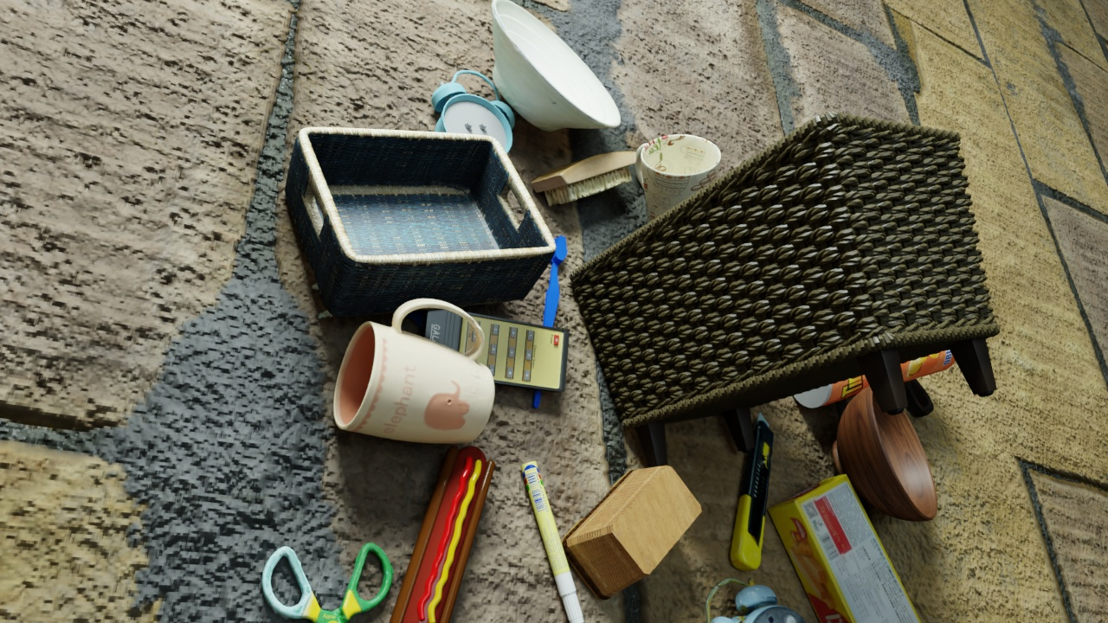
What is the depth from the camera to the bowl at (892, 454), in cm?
84.9
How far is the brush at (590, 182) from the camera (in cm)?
82.7
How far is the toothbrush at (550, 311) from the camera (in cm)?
74.6
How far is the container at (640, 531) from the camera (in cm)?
66.8
